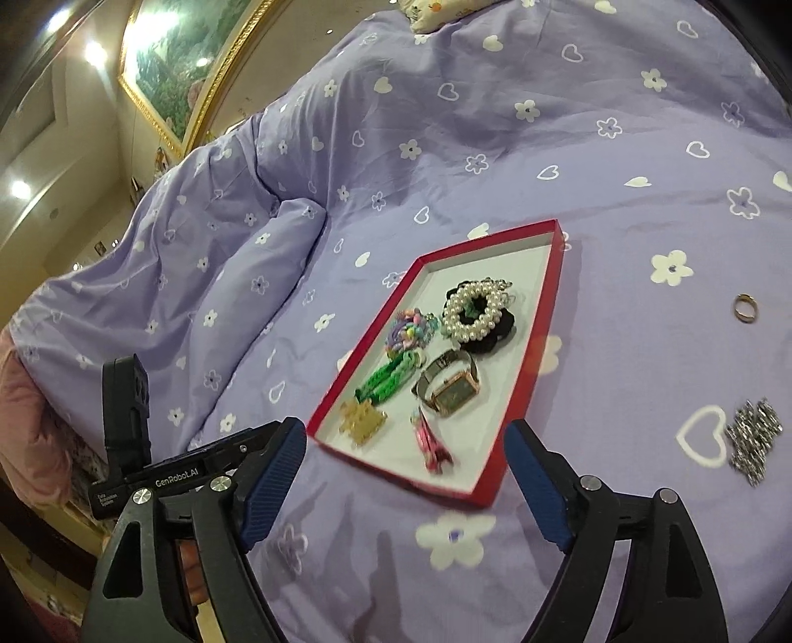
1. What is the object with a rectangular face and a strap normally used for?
Telling the time
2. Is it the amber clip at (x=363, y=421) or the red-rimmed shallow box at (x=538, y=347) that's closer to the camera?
The red-rimmed shallow box
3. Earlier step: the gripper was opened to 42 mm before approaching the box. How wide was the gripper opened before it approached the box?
42 mm
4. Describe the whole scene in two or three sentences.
A shallow white box with a red rim sits on a purple bedspread patterned with white flowers and hearts, holding a watch, a pearl-beaded band and other small accessories. A gold-coloured ring and a silvery heap of metal lie on the fabric to the right. The dark jaws of a gripper reach in from the bottom, and a gold-framed picture hangs in the background.
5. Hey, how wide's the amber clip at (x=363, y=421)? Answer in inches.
1.7 inches
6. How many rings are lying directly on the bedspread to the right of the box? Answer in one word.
One
